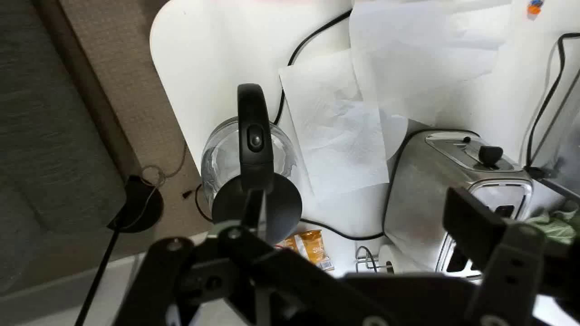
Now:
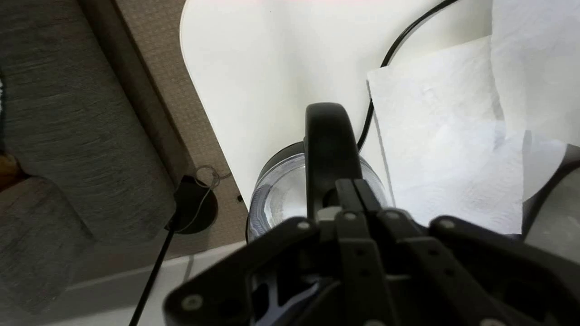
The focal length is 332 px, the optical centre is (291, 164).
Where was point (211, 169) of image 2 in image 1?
[156, 168]
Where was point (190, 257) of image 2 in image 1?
[135, 256]
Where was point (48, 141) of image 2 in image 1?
[7, 133]
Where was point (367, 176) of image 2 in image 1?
[282, 138]
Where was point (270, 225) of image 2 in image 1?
[216, 175]
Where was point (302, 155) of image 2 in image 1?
[236, 122]
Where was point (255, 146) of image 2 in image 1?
[204, 120]
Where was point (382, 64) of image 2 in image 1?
[288, 63]
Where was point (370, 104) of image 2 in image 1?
[282, 91]
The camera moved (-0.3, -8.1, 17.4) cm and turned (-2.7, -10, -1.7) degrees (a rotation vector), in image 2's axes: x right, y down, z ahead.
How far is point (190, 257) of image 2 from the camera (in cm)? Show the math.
In image 1: (135, 256)
Lens distortion: small
With the camera's turn undone = (135, 256) rotated by (2.7, 10, 1.7) degrees = (200, 231)
Parallax in y = 231 − 257 = -26 px
Pixels from centre = 231 − 164 = 67 px
Depth = (focal length × move down − pixels from centre × move ahead) ÷ parallax = (332 × (-8.1) − 67 × 17.4) ÷ (-26) = (-2689.2 − 1165.8) ÷ (-26) = -3855 ÷ (-26) = 148.3 cm
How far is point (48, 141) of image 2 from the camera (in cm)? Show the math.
In image 1: (7, 133)
Lens distortion: small
With the camera's turn undone = (7, 133) rotated by (2.7, 10, 1.7) degrees = (95, 115)
Parallax in x = 95 − 48 = 47 px
Pixels from centre = 95 − 291 = -196 px
Depth = (focal length × move right − pixels from centre × move ahead) ÷ parallax = (332 × (-0.3) − (-196) × 17.4) ÷ 47 = (-99.6 − (-3410.4)) ÷ 47 = 3310.8 ÷ 47 = 70.4 cm
